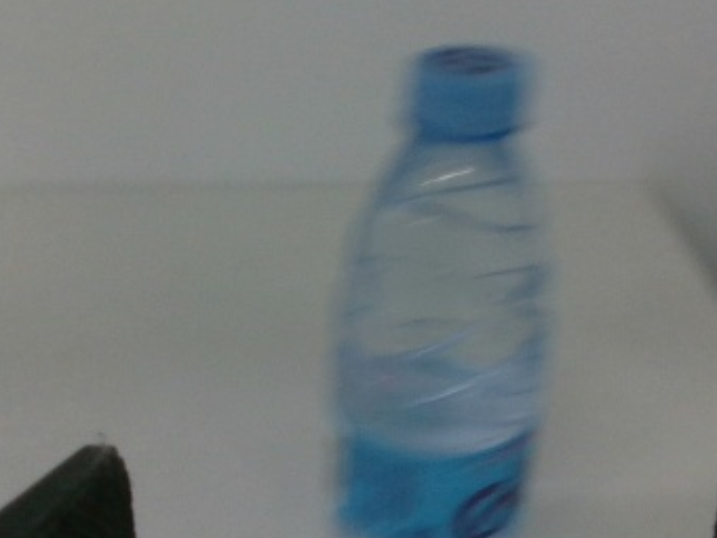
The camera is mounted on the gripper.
axial distance tip to the bottle = 5.6 inches
required lateral move for the bottle = Right
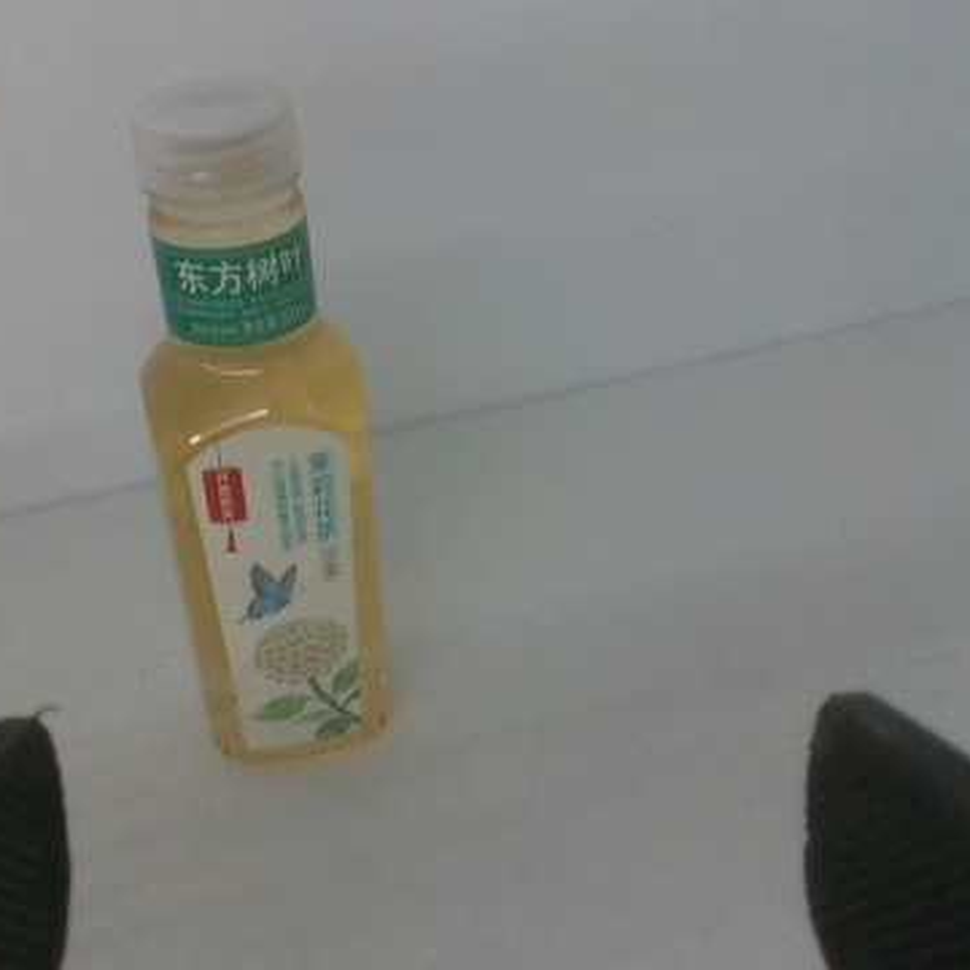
axial distance tip to the bottle = 8.3 inches
required lateral move for the bottle = Left
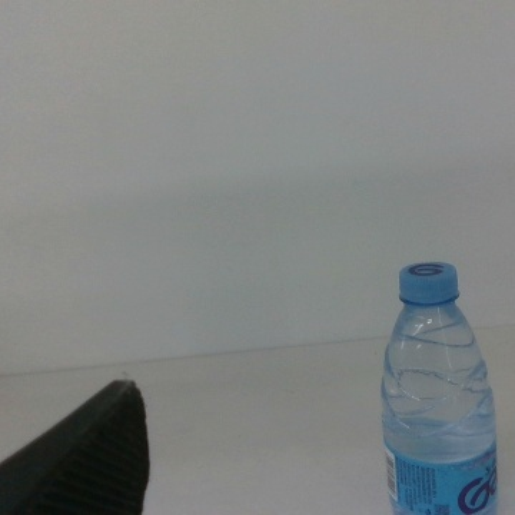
axial distance tip to the bottle = 8.1 inches
required lateral move for the bottle = Right
